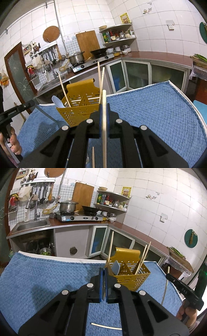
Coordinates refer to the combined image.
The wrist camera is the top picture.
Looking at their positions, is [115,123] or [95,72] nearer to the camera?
[115,123]

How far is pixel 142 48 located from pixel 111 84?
3.319 feet

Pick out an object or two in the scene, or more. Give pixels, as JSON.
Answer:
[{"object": "wooden chopstick", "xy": [104, 116]}]

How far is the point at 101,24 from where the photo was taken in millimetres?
1484

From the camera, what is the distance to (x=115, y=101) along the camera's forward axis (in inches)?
14.83

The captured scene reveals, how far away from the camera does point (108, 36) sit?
1.493 metres

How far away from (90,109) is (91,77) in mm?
1038

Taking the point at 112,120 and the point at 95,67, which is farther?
the point at 95,67

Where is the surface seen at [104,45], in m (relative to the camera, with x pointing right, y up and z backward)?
(0.022, 0.906, -1.666)

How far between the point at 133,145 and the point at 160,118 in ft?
0.843

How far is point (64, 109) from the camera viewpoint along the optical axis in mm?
212

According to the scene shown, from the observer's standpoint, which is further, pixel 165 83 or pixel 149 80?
pixel 149 80

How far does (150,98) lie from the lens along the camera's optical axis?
0.315 metres

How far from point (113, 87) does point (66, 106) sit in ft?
3.793

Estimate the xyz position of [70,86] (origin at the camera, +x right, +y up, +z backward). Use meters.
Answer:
(-0.118, -0.007, -0.263)

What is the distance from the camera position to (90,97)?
0.276 metres

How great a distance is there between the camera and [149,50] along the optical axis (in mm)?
1263

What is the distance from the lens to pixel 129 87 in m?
1.485
